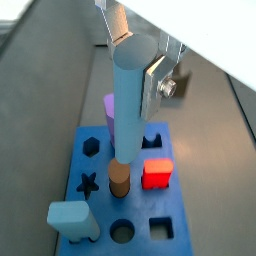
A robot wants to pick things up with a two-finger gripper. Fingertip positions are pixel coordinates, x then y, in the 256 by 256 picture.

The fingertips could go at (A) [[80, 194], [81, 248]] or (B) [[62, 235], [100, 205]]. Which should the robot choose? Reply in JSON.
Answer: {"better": "A", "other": "finger_hits_object"}

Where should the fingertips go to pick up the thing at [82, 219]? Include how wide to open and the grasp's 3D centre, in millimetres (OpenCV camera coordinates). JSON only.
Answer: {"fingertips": [[72, 246], [76, 196]], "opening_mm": 51, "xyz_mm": [-72, 98, 224]}

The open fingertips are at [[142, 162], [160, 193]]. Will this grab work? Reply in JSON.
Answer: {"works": true}

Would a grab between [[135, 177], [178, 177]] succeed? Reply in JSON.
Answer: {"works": true}

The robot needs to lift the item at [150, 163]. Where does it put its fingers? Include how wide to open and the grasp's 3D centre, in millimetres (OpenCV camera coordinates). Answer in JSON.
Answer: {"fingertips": [[137, 168], [175, 184]], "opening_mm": 76, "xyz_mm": [61, 69, 306]}

